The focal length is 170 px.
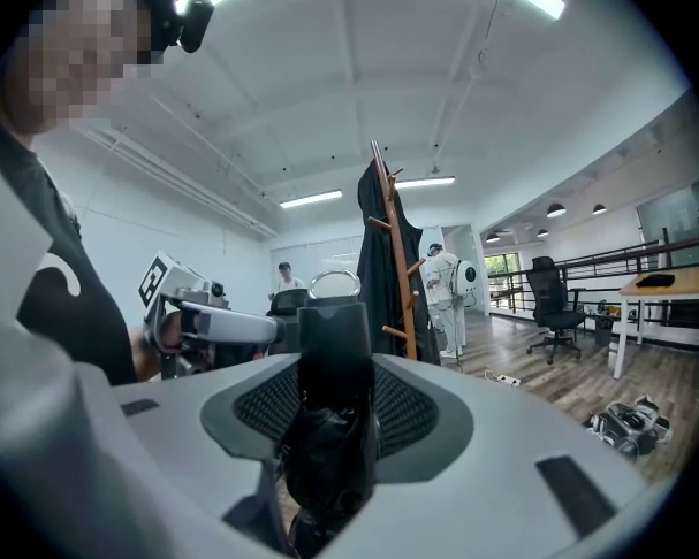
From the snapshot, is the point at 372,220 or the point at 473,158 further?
the point at 473,158

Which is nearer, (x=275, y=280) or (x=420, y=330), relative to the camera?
(x=420, y=330)

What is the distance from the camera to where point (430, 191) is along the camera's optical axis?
151.83 inches

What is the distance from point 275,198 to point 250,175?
864 mm

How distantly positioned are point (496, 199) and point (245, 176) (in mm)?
4934

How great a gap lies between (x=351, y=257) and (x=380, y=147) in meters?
2.428

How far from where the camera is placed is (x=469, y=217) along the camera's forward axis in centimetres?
380.6

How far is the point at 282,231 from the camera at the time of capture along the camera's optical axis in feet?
13.972

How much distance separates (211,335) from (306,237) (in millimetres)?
4285

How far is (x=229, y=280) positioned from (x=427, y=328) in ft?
12.074

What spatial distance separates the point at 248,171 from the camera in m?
2.906

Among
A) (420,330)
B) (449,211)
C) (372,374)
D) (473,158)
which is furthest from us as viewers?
(449,211)

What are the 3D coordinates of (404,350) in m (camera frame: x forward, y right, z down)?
(0.617, 0.207, 0.265)

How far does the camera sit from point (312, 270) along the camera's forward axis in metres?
4.123

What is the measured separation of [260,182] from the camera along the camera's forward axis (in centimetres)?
325.2

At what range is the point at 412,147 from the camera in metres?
2.965

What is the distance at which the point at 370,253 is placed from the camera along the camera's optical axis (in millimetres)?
660

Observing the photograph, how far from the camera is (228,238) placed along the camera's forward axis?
122.68 inches

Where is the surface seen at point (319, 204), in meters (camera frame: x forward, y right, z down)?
(4.117, -0.747, -1.904)

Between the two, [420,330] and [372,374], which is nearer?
[372,374]

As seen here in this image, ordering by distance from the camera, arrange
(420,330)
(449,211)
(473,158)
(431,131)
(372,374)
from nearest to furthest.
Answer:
(372,374) < (420,330) < (431,131) < (473,158) < (449,211)

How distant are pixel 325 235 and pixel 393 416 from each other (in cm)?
424.6

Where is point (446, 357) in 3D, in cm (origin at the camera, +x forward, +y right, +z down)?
(218.3, 135.8, 109.5)
